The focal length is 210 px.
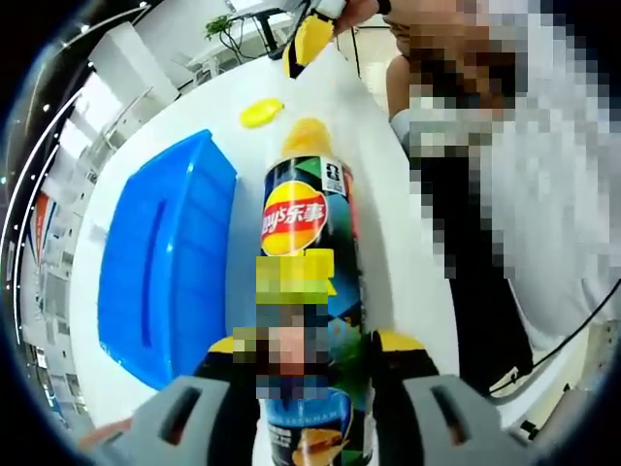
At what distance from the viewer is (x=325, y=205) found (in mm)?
110

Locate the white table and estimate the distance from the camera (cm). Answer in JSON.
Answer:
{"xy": [388, 223], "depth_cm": 16.6}

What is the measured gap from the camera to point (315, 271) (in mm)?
97

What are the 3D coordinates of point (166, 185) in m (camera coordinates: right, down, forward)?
(-0.201, -0.068, 0.214)

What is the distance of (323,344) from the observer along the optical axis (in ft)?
0.275

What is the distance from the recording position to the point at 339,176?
0.402 feet

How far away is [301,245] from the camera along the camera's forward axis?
10.2 centimetres

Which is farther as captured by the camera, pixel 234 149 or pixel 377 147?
pixel 234 149

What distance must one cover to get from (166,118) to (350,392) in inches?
28.94

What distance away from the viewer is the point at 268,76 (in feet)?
1.107

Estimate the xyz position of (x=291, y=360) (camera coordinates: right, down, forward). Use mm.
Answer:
(-11, 55, 79)

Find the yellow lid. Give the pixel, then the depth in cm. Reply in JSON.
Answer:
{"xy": [260, 112], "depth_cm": 26.1}

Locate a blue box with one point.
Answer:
[165, 262]

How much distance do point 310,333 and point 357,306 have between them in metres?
0.027

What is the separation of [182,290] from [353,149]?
20.6 centimetres

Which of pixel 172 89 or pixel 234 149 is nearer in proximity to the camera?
pixel 234 149

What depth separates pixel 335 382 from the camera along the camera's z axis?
0.077 meters

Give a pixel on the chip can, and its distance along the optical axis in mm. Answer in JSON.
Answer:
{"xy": [303, 291], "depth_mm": 94}

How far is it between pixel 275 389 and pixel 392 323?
100 mm

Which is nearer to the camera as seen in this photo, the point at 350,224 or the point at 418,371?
the point at 418,371

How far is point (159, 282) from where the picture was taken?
0.193 metres
